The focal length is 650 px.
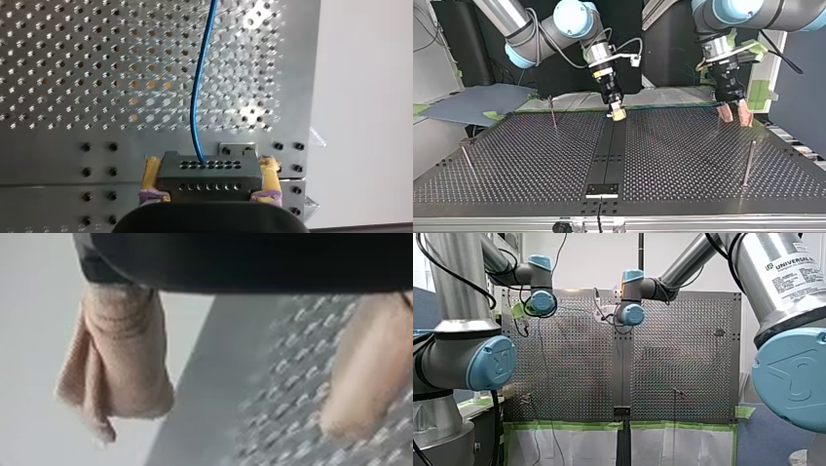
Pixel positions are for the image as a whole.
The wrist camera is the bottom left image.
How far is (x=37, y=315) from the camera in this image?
499mm

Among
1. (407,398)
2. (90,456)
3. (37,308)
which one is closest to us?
(407,398)

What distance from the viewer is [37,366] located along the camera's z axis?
473 millimetres

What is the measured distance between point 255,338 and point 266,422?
6.2 cm

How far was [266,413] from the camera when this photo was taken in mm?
401

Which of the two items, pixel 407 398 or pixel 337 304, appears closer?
pixel 407 398

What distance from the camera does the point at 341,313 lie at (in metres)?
0.423

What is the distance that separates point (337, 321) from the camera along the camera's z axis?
1.380ft

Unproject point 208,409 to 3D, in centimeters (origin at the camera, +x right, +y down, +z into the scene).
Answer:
(0.1, 3.8, 41.4)

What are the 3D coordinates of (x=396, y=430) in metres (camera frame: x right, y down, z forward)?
(0.110, 0.047, 0.373)

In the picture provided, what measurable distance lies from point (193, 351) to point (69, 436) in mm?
100

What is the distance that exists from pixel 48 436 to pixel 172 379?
92 millimetres

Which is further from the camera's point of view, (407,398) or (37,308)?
(37,308)

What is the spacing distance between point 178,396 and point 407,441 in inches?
5.76

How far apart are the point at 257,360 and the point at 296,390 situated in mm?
35

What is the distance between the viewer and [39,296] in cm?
50.9

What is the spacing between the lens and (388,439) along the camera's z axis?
371 millimetres

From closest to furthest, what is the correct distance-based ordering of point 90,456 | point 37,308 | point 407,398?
point 407,398 < point 90,456 < point 37,308

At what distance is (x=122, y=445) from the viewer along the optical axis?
419 mm

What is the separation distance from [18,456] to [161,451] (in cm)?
10.3

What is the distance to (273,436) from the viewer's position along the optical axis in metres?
0.392

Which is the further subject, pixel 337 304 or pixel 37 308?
pixel 37 308

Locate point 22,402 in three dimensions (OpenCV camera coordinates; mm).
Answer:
(-129, 38, 460)
